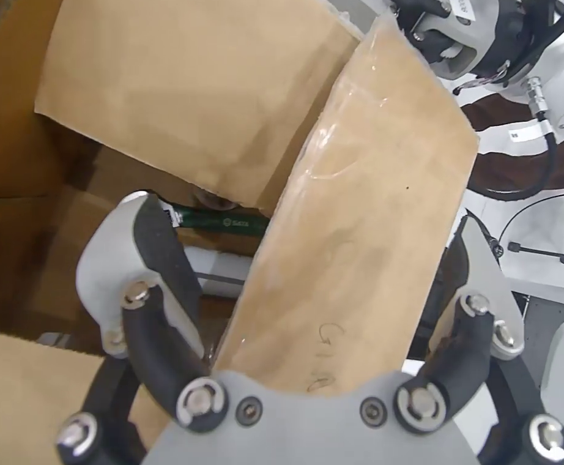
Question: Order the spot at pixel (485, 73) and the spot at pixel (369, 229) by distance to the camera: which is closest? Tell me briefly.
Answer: Going with the spot at pixel (369, 229).

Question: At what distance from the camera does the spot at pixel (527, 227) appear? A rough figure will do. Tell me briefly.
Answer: Close to 143 cm.

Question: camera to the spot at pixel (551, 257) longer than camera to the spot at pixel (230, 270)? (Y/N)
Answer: Y

